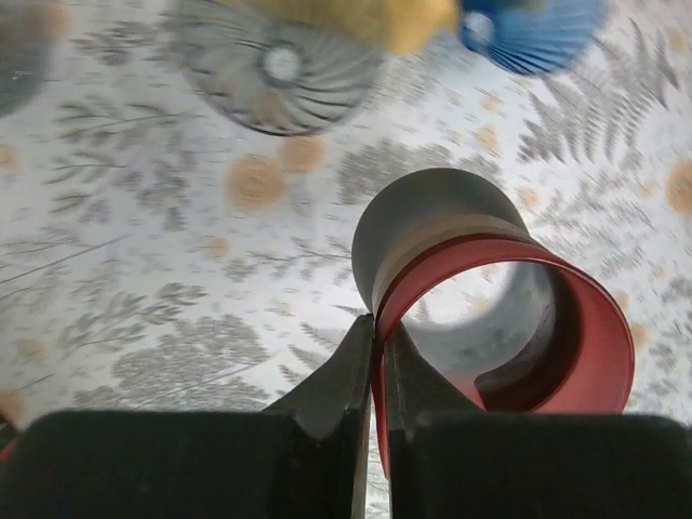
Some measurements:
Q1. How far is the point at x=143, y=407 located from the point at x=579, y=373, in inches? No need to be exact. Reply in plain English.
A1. From the point at x=143, y=407 to the point at x=579, y=373 it is 12 inches.

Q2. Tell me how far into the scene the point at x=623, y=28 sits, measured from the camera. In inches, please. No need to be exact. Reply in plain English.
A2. In camera coordinates, the point at x=623, y=28 has a depth of 14 inches.

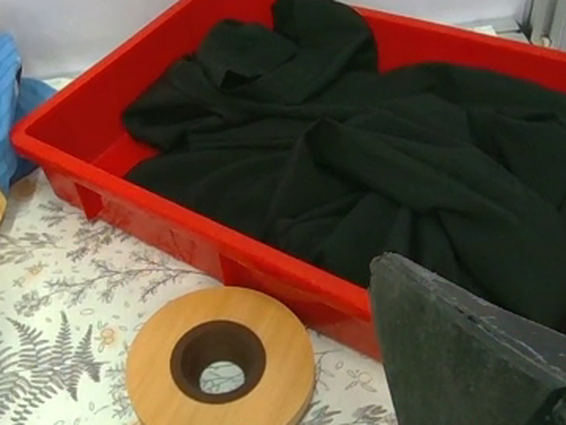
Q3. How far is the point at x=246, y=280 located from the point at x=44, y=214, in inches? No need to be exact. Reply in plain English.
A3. From the point at x=246, y=280 to the point at x=44, y=214 it is 8 inches.

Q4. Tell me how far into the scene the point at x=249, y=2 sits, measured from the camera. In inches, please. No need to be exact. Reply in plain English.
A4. In camera coordinates, the point at x=249, y=2 has a depth of 26 inches.

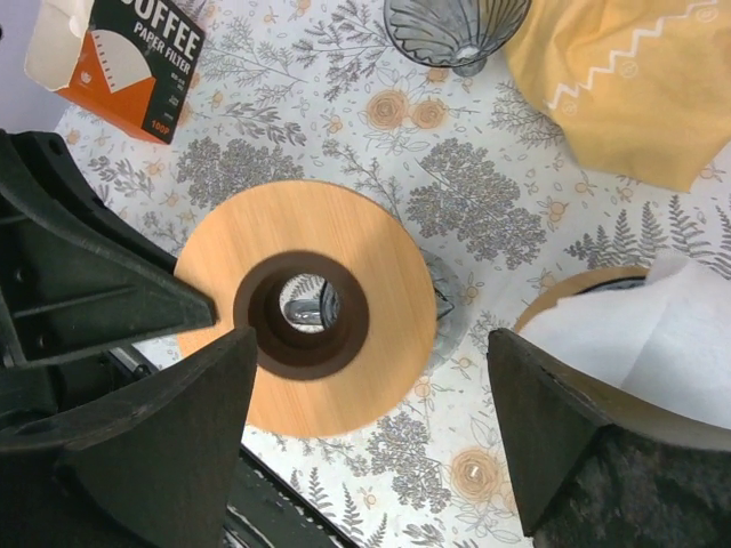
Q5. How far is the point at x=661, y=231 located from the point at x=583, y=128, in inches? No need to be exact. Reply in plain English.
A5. From the point at x=661, y=231 to the point at x=583, y=128 it is 4 inches.

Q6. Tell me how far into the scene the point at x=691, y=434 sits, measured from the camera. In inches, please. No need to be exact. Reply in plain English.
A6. In camera coordinates, the point at x=691, y=434 has a depth of 3 inches.

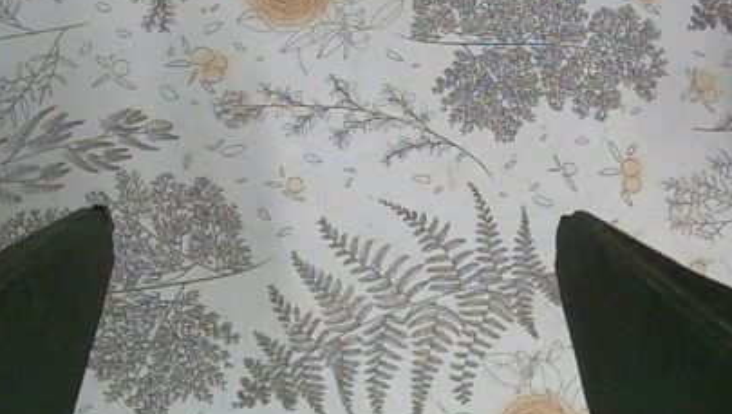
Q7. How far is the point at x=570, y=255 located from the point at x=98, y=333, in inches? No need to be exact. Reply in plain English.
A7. From the point at x=570, y=255 to the point at x=98, y=333 it is 10 inches.

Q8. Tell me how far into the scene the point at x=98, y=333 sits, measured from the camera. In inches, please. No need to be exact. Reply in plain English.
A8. In camera coordinates, the point at x=98, y=333 has a depth of 13 inches.

